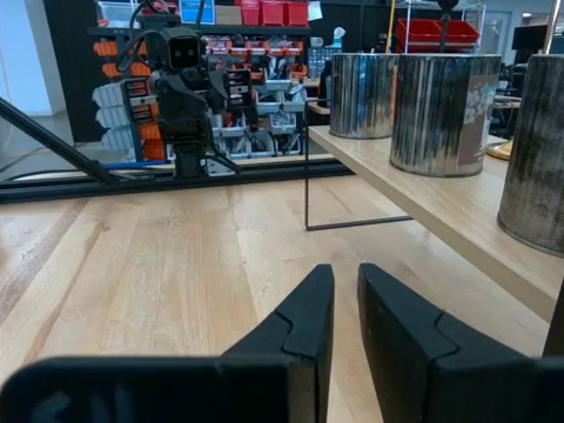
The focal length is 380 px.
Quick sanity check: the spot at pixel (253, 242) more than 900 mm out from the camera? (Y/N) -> N.
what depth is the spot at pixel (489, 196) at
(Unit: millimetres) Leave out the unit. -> 243
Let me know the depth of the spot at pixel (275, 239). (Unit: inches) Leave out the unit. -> 21
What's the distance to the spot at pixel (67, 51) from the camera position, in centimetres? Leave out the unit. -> 354
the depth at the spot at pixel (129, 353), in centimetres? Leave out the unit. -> 33
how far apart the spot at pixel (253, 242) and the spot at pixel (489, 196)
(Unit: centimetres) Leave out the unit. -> 33
